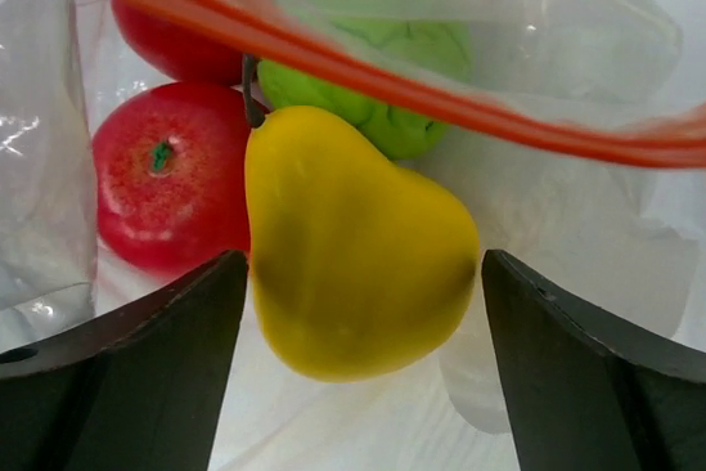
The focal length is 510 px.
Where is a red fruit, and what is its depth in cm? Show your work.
Location: (169, 149)
Opposite edges: (171, 84), (171, 276)
Span in pixels = 276 − 84 = 192 px
Real span ≈ 6.5 cm
Depth = focal length × real span ÷ span in pixels = 510 × 6.5 ÷ 192 = 17.3 cm
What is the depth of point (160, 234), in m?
0.159
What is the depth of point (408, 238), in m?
0.134
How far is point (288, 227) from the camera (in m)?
0.129
